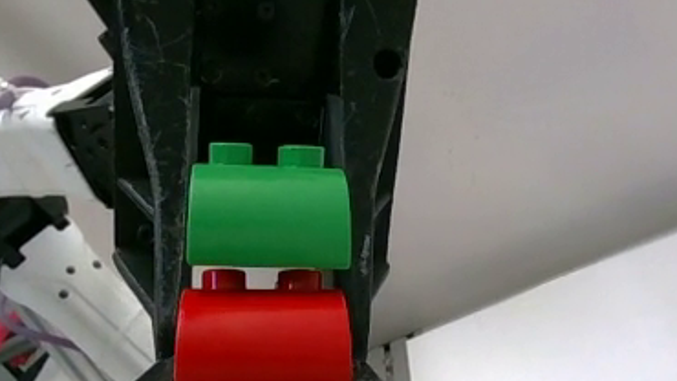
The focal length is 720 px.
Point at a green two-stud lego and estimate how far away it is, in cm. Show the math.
Location: (253, 215)
Opposite edges: (189, 203), (349, 207)
Apparent span = √((349 - 189)² + (207 - 203)²) = 160 px
Real span ≈ 3.1 cm
Depth = focal length · real span / apparent span = 720 · 3.1 / 160 = 13.9 cm
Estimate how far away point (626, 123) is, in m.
0.730
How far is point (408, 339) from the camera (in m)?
0.801
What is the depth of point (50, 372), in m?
1.261
